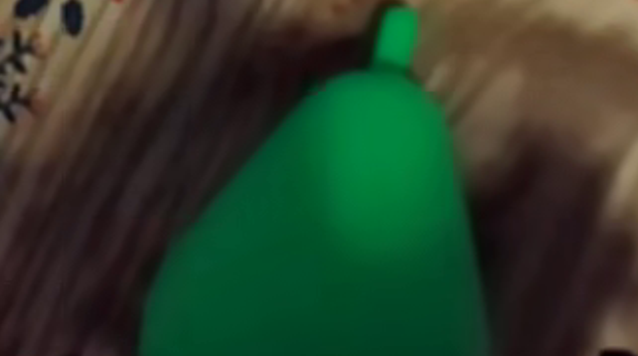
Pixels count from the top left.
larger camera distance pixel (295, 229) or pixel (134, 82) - pixel (134, 82)
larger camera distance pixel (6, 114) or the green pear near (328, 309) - pixel (6, 114)
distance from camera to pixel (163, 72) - 15.4 cm
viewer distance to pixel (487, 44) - 15.0 cm
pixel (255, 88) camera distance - 15.5 cm
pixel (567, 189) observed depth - 15.7 cm
